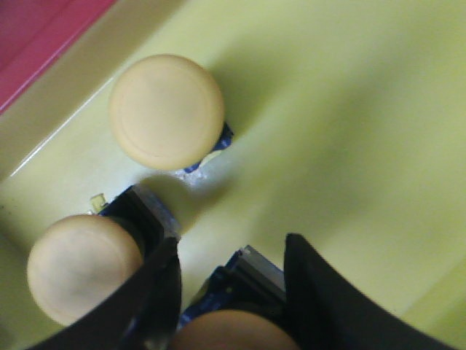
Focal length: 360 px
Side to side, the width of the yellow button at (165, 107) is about 3.9 centimetres.
